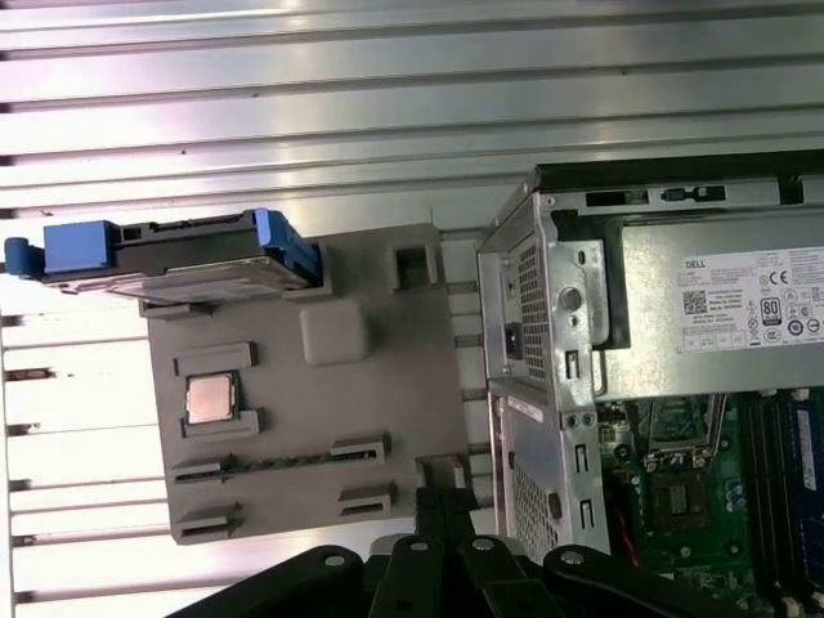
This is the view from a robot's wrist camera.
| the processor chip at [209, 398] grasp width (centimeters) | 3 |
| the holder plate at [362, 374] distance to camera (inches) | 15 |
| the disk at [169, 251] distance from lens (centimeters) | 22 |
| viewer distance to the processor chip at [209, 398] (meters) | 0.36 |
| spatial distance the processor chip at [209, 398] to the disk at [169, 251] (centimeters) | 16 |
